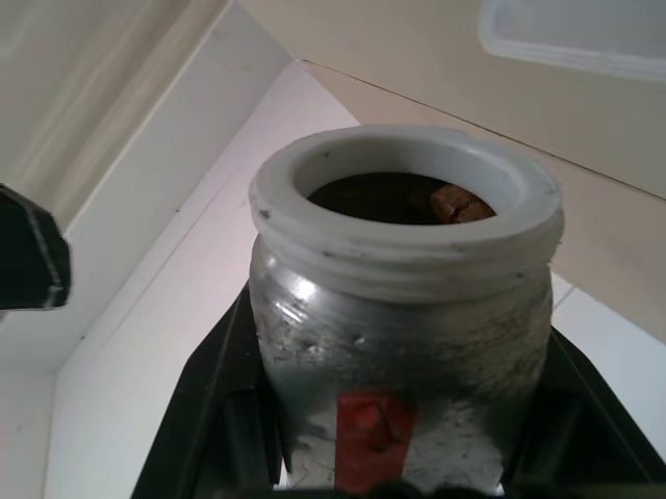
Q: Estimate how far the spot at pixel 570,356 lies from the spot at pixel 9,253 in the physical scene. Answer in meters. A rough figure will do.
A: roughly 0.13 meters
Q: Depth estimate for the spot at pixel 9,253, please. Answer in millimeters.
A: roughly 100 millimeters
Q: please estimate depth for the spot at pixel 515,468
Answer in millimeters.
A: roughly 66 millimeters
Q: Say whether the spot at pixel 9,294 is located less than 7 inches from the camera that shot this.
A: yes
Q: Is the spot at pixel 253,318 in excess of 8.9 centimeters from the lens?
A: no
